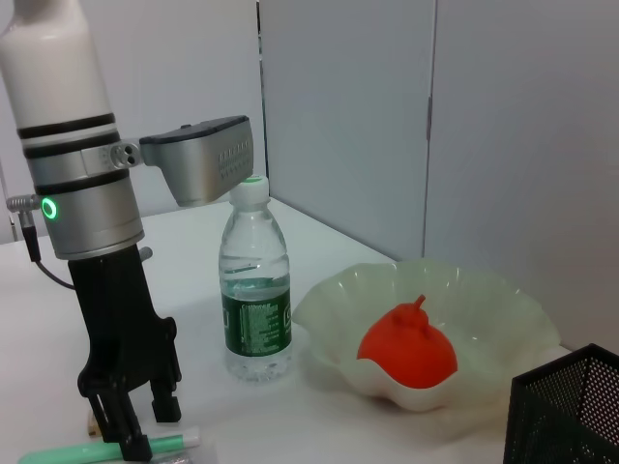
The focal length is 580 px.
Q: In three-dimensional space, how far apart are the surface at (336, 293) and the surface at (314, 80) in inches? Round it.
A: 15
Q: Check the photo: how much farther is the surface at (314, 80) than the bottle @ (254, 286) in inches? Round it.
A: 14
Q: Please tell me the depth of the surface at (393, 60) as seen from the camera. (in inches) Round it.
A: 27
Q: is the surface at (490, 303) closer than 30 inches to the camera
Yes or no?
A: yes
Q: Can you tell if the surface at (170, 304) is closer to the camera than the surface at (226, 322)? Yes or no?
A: no
